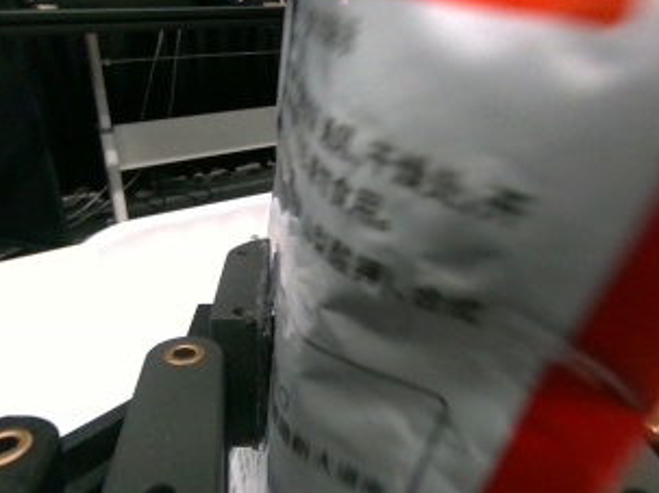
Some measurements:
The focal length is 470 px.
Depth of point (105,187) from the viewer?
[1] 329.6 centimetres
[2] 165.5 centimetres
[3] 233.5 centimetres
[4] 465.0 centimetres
2
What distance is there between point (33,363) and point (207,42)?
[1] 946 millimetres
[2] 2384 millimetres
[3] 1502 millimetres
3
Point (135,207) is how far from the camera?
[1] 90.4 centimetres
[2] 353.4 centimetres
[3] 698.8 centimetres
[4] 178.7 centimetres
4
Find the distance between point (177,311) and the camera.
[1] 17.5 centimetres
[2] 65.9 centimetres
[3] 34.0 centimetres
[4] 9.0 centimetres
1
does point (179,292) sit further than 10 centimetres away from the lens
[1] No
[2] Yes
2
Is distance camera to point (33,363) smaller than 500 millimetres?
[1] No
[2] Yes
2
